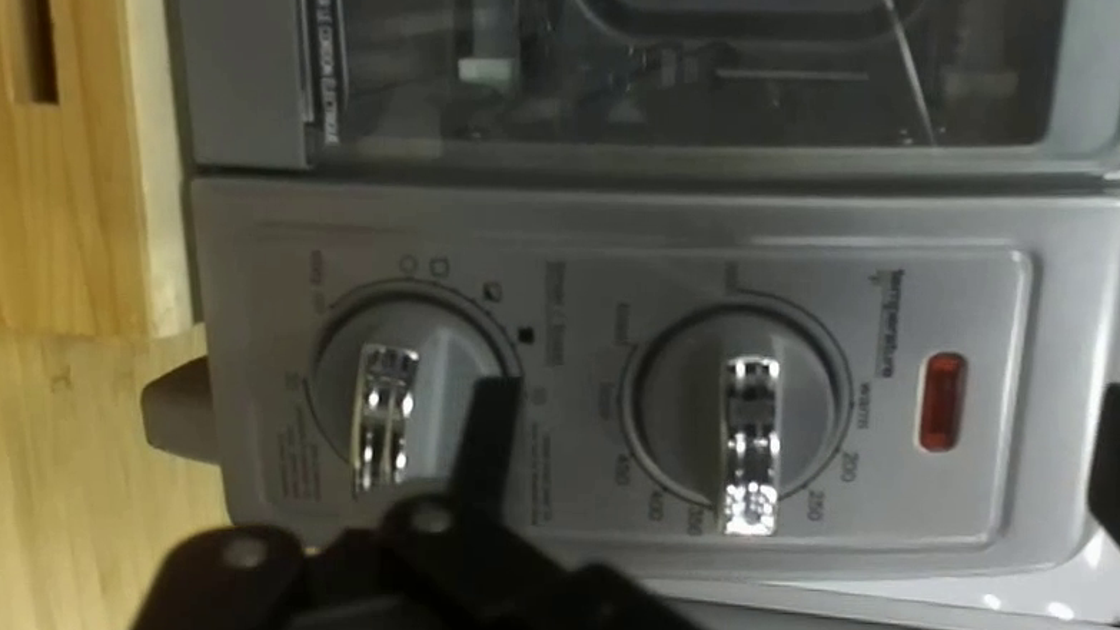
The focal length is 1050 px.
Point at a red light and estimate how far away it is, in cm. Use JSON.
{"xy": [944, 372], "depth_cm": 20.3}
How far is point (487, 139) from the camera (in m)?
0.202
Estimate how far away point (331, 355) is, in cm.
20.1
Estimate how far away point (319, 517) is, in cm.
21.5
